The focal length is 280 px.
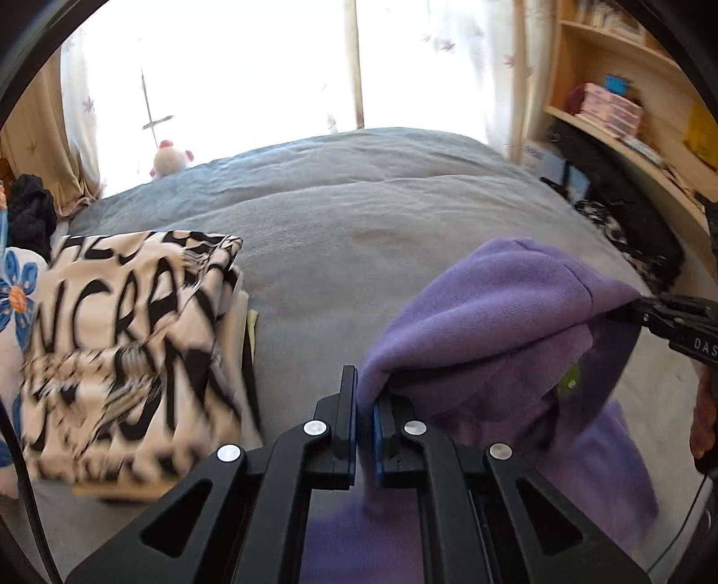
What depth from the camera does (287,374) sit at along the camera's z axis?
0.305 metres

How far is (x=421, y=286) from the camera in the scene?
39.0 cm

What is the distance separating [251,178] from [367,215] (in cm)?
34.4

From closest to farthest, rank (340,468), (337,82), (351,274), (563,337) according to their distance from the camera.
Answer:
(340,468) < (563,337) < (351,274) < (337,82)

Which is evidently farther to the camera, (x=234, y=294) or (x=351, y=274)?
(x=351, y=274)

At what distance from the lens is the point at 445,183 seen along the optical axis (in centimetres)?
59.2

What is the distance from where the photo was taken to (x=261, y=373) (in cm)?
30.5

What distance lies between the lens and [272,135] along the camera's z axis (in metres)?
0.812

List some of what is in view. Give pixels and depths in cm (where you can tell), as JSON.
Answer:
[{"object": "grey bed", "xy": [350, 252], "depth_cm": 42.5}, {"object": "wooden bookshelf", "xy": [607, 37]}]

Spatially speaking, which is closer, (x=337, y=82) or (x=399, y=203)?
(x=399, y=203)

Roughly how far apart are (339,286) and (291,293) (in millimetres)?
69

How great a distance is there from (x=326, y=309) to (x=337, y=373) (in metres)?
0.093

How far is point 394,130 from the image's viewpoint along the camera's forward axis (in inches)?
32.31

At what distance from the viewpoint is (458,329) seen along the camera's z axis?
87mm

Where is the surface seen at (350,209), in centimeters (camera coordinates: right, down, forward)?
(-1.5, -17.6, 49.4)

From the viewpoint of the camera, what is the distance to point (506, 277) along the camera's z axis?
9.6 cm

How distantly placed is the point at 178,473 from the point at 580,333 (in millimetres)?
223

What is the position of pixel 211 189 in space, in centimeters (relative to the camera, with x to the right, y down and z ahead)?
(-37.1, -28.8, 58.3)
